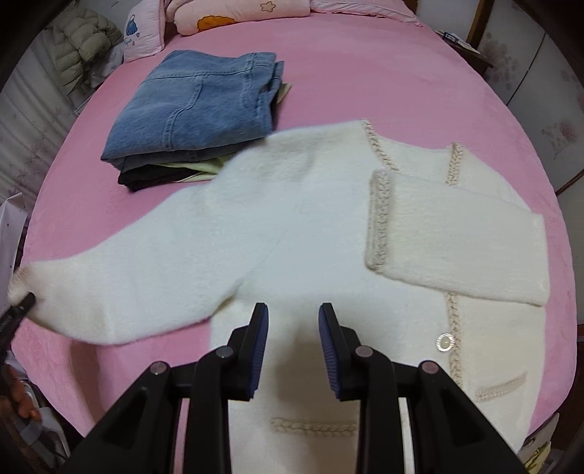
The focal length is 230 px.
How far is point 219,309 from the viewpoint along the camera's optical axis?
0.229 m

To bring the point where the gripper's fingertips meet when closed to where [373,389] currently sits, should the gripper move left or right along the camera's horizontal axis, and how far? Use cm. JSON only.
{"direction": "right", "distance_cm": 2.6}

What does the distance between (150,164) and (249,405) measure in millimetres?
356

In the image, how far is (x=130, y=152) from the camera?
231mm

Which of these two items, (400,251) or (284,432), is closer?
(284,432)

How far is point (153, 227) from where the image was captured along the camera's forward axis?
26.7 centimetres

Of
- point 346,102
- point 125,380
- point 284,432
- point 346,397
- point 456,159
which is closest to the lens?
point 346,397

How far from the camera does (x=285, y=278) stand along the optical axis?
23.6cm

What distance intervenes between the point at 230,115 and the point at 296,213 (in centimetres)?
16.0

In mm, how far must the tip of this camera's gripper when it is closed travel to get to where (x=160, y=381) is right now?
85

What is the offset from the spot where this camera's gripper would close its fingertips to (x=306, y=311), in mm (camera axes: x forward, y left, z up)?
(96, -13, -27)

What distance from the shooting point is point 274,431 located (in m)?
0.184

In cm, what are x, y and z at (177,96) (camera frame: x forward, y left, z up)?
(27.0, 19.3, 26.0)

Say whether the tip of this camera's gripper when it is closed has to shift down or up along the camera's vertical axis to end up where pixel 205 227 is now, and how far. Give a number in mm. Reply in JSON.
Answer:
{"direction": "up", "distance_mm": 66}

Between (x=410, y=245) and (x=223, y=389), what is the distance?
25.3cm

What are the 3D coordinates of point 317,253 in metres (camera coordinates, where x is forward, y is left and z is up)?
(0.243, -0.028, -0.003)

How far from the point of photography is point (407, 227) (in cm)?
25.3

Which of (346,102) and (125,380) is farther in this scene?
(346,102)

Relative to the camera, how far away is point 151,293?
238 millimetres

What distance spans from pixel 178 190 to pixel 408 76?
602 millimetres

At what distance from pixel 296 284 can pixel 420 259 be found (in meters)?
0.154

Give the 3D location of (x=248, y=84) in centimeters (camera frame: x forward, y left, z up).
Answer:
(27.5, 6.9, 26.5)

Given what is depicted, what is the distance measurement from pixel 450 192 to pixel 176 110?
0.422 meters

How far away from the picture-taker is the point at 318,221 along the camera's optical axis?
255mm

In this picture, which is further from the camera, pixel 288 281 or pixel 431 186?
pixel 431 186

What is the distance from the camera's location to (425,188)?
0.878 feet

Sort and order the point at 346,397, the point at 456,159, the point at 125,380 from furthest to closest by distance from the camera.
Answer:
the point at 456,159 > the point at 125,380 > the point at 346,397
